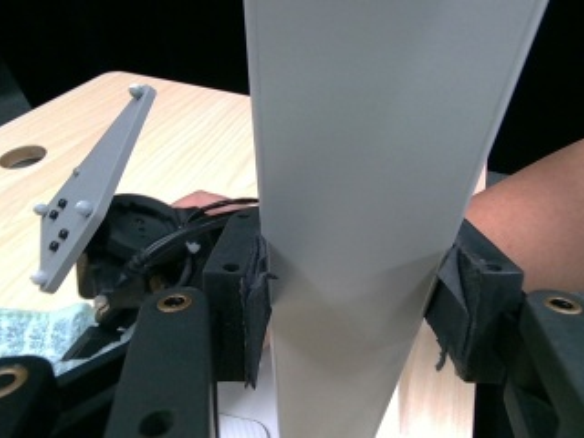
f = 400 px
the surface at x=287, y=314 depth (from camera) = 4.0 inches
camera-to-surface at x=106, y=172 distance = 6.3 inches
depth to the surface at x=491, y=292 = 2.9 inches
estimated depth of the surface at x=354, y=192 = 3.1 inches
the surface at x=11, y=232 or the surface at x=385, y=360 in front = The surface at x=385, y=360
